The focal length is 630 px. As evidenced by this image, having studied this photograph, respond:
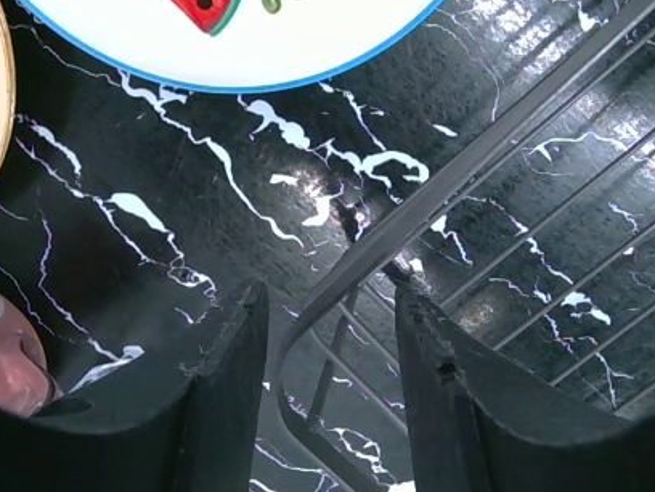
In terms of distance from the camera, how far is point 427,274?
273 millimetres

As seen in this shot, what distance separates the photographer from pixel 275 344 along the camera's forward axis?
0.289 meters

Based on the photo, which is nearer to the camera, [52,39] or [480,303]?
[52,39]

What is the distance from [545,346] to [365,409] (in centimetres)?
8.8

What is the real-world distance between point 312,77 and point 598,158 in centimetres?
12.2

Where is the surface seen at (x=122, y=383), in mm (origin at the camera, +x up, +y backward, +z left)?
(-19, -86, 28)

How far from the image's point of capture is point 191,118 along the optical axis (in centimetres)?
25.3

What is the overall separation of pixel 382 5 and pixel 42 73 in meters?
0.138

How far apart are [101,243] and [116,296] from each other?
26 mm

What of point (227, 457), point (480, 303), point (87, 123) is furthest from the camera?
point (480, 303)

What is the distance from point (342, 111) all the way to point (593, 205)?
0.112 metres

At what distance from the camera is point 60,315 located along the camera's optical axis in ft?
0.946

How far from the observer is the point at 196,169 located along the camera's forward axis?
0.856 feet

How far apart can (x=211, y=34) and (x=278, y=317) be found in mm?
125

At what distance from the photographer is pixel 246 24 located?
0.229 m

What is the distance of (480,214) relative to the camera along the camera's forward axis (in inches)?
10.33

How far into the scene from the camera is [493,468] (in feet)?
0.207

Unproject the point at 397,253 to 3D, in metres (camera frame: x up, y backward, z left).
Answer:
(-0.003, -0.266, -0.030)

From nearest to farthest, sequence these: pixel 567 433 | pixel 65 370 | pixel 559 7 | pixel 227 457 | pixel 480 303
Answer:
1. pixel 567 433
2. pixel 227 457
3. pixel 559 7
4. pixel 480 303
5. pixel 65 370

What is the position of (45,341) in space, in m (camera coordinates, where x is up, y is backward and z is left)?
(-0.044, -0.293, 0.130)

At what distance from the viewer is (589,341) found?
28.2cm

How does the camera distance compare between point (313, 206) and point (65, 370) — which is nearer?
point (313, 206)

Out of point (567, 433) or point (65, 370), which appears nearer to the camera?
point (567, 433)
